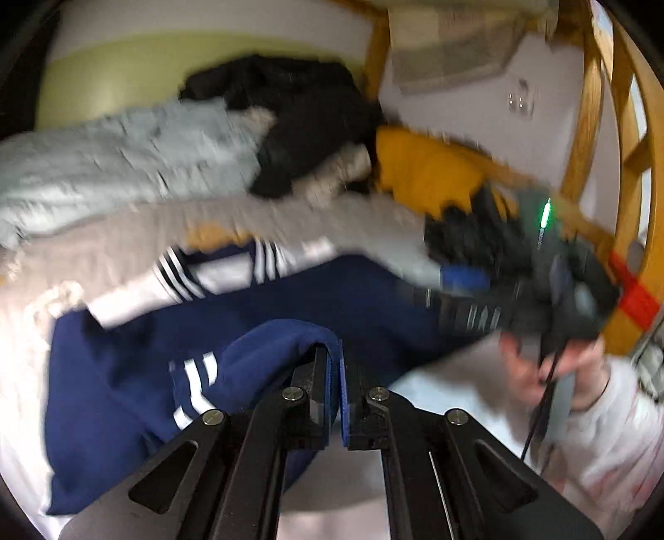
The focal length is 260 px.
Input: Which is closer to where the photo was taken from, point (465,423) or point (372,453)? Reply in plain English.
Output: Point (465,423), by the look of it.
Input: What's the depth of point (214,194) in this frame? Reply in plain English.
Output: 55.8 cm.
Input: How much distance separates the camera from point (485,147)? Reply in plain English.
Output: Roughly 74.2 cm.
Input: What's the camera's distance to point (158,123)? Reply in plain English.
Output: The depth is 57.9 cm.
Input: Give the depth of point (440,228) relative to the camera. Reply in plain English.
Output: The depth is 42.4 cm.
